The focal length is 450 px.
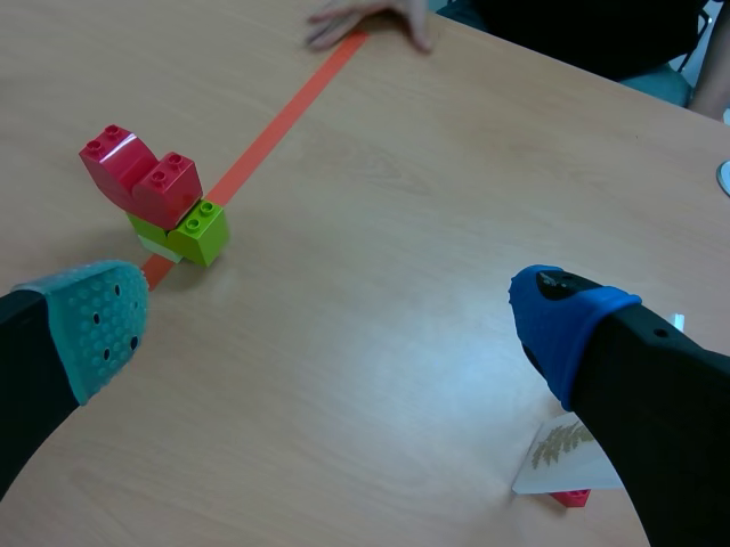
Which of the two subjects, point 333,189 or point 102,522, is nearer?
point 102,522

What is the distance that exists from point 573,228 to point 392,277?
19.1cm

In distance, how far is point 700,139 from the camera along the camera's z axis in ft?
1.73

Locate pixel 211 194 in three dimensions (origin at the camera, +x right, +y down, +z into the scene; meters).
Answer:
(-0.143, -0.069, 0.396)

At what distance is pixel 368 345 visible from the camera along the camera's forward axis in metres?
0.34

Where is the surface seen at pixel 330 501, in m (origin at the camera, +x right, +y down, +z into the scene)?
(-0.027, 0.150, 0.288)

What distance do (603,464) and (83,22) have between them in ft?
2.07

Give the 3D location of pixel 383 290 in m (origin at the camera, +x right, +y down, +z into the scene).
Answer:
(0.009, 0.015, 0.371)

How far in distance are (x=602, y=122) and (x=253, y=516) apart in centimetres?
53.3

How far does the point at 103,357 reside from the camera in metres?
0.10

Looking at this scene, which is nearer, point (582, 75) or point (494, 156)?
point (494, 156)

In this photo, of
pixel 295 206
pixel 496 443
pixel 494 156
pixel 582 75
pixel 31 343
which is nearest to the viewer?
pixel 31 343

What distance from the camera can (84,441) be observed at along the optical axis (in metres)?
0.29

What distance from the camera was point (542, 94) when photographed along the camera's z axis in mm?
529

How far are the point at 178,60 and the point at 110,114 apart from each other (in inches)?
3.98

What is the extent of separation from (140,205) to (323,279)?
145 mm

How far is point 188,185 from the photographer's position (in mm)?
297

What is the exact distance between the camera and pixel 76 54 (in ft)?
1.51

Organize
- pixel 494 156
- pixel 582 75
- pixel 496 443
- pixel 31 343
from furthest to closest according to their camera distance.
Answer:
1. pixel 582 75
2. pixel 494 156
3. pixel 496 443
4. pixel 31 343

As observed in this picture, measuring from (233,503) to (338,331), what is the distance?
0.14 meters

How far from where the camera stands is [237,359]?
32.7cm

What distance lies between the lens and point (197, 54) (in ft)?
1.60
